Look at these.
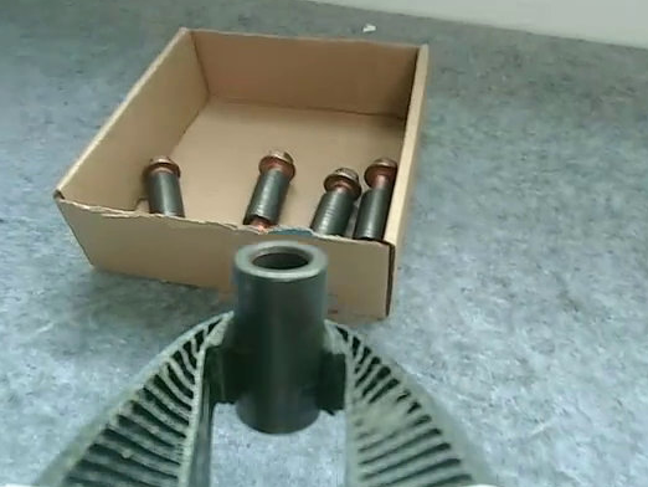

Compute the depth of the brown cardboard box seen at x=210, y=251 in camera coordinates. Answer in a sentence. In camera coordinates, the brown cardboard box seen at x=210, y=251 has a depth of 24.5 centimeters.
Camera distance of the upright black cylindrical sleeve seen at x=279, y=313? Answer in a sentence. The upright black cylindrical sleeve seen at x=279, y=313 sits 10.3 centimeters from the camera.
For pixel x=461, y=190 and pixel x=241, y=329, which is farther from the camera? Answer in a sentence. Of the two, pixel x=461, y=190 and pixel x=241, y=329, the farther is pixel x=461, y=190.
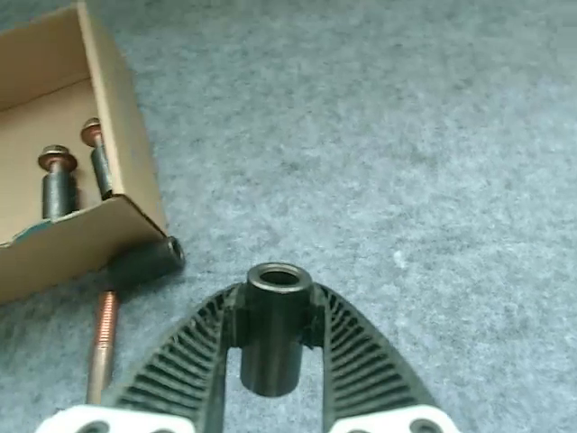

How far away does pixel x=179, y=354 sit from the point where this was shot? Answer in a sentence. From where the picture was taken, pixel x=179, y=354 is about 8.7 centimeters away.
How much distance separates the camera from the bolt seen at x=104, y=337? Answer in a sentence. As far as I can tell, the bolt seen at x=104, y=337 is 19.6 centimeters from the camera.
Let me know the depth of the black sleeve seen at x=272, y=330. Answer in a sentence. Along the camera's viewing axis, the black sleeve seen at x=272, y=330 is 10.6 centimeters out.
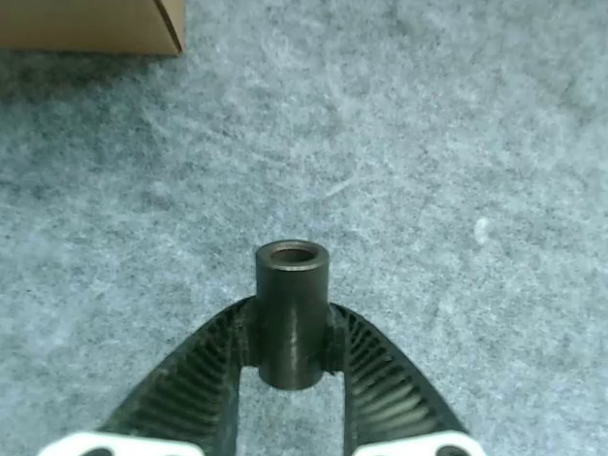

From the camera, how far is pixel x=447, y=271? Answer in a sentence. Pixel x=447, y=271 is at a depth of 15.7 centimeters.
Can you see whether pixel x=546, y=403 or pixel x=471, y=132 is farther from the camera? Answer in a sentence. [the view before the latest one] Comparing pixel x=546, y=403 with pixel x=471, y=132, the object at greater depth is pixel x=471, y=132.
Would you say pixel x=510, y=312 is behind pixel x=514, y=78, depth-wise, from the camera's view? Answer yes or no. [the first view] no
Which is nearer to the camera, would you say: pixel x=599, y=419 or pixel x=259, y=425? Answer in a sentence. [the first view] Out of pixel x=599, y=419 and pixel x=259, y=425, closest to the camera is pixel x=259, y=425.
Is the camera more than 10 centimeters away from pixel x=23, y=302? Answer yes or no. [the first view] yes
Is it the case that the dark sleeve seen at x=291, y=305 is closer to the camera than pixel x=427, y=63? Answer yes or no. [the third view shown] yes
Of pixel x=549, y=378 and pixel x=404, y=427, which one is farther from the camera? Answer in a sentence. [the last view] In terms of distance to the camera, between pixel x=404, y=427 and pixel x=549, y=378 the larger belongs to pixel x=549, y=378.
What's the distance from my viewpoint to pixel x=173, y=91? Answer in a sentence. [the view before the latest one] The z-distance from the camera to pixel x=173, y=91 is 27.8 centimeters.
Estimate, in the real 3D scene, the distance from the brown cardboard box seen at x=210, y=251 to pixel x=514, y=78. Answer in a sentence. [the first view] The Euclidean distance from the brown cardboard box seen at x=210, y=251 to pixel x=514, y=78 measures 25.1 centimeters.
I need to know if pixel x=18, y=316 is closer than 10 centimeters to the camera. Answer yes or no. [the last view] no
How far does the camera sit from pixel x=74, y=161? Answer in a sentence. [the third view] The depth at pixel x=74, y=161 is 15.2 centimeters.
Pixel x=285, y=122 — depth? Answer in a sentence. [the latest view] Along the camera's viewing axis, pixel x=285, y=122 is 15.6 centimeters out.
